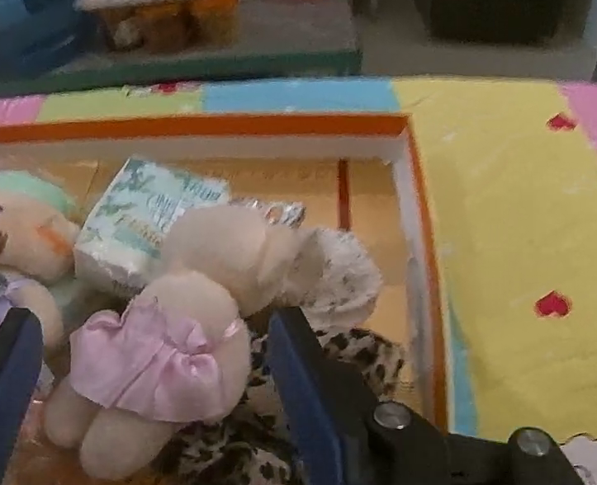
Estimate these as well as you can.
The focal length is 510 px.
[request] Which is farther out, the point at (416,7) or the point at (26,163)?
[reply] The point at (416,7) lies farther out.
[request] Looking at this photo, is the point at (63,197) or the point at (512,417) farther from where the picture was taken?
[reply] It's the point at (63,197).
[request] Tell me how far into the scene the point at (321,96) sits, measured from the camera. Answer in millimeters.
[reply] Maybe 335mm.
